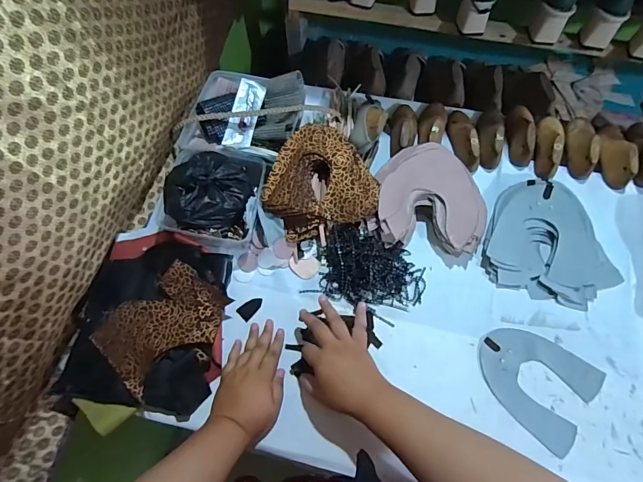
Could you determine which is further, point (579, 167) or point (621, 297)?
point (579, 167)

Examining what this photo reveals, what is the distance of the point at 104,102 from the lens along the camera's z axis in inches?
20.04

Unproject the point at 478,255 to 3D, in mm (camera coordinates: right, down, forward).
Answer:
(273, 25, 685)

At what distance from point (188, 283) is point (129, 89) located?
30.2cm

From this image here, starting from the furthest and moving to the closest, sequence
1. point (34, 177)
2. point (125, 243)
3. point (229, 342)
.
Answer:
point (125, 243), point (229, 342), point (34, 177)

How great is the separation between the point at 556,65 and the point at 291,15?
0.719 meters

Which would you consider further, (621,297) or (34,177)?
(621,297)

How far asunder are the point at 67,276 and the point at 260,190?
0.309m

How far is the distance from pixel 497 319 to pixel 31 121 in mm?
691

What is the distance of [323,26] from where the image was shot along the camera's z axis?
1.149 m

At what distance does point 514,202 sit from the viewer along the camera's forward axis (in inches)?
27.29

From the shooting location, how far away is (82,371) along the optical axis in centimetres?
59.2

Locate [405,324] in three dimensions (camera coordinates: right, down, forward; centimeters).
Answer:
(13.6, 13.6, 63.9)

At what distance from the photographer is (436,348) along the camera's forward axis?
2.047ft

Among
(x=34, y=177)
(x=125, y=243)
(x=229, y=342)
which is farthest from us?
(x=125, y=243)

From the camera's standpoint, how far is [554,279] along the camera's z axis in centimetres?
65.5

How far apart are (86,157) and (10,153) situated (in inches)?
4.39

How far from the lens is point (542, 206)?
2.255ft

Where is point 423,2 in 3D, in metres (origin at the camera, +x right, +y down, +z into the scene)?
(0.195, -0.460, 0.746)

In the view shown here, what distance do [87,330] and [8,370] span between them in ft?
0.413

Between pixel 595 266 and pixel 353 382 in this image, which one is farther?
pixel 595 266

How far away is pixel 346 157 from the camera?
2.174ft

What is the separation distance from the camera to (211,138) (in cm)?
72.2
